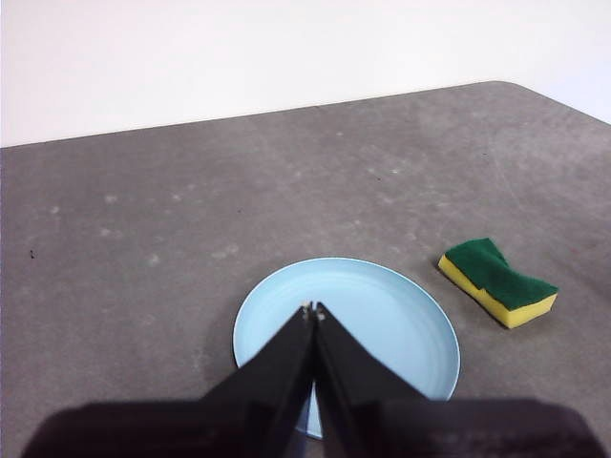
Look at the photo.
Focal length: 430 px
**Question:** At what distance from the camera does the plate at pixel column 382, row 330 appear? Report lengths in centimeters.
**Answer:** 42.1cm.

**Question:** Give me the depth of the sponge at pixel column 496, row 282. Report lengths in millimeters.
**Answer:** 459mm.

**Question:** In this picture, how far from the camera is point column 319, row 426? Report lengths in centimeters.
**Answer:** 33.1cm.

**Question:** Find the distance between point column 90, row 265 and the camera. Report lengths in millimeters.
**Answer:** 470mm.

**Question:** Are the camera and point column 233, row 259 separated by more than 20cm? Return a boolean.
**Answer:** True

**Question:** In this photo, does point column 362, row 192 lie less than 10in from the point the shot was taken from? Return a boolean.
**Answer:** False

